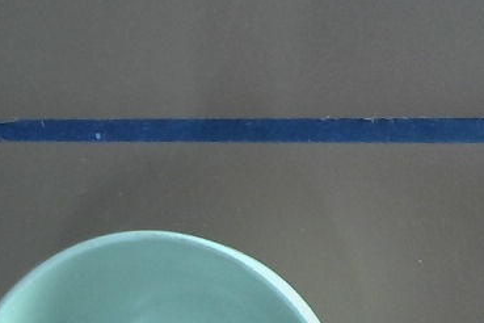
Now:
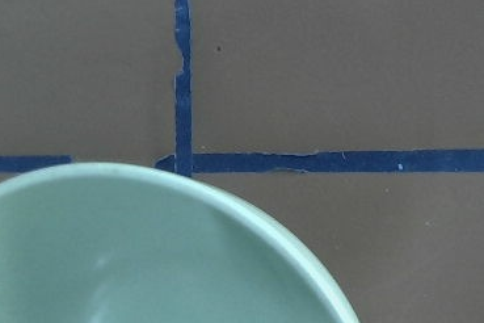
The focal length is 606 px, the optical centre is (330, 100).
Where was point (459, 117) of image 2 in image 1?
[158, 86]
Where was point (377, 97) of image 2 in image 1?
[81, 65]
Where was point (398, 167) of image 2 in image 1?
[95, 136]
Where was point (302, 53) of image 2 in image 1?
[10, 16]
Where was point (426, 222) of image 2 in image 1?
[119, 193]
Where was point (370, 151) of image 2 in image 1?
[70, 120]
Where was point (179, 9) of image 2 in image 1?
out of view
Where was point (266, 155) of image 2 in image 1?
out of view
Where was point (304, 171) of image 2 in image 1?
[2, 140]
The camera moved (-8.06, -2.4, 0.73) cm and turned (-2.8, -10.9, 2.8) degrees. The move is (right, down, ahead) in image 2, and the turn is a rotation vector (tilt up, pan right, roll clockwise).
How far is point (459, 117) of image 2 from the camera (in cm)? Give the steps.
In image 1: (158, 86)
Lens distortion: small
With the camera's turn undone = (158, 86) rotated by (2.8, 10.9, -2.8) degrees = (276, 63)
Parallax in x = 276 - 459 = -183 px
Pixels from centre = 276 - 330 = -54 px
Depth = (focal length × move right - pixels from centre × move ahead) / parallax = (606 × (-8.06) - (-54) × 0.73) / (-183) = (-4884.36 - (-39.42)) / (-183) = -4844.94 / (-183) = 26.5 cm
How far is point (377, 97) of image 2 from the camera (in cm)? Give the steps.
In image 1: (81, 65)
Lens distortion: small
With the camera's turn undone = (81, 65) rotated by (2.8, 10.9, -2.8) degrees = (205, 47)
Parallax in x = 205 - 377 = -172 px
Pixels from centre = 205 - 330 = -125 px
Depth = (focal length × move right - pixels from centre × move ahead) / parallax = (606 × (-8.06) - (-125) × 0.73) / (-172) = (-4884.36 - (-91.25)) / (-172) = -4793.11 / (-172) = 27.9 cm
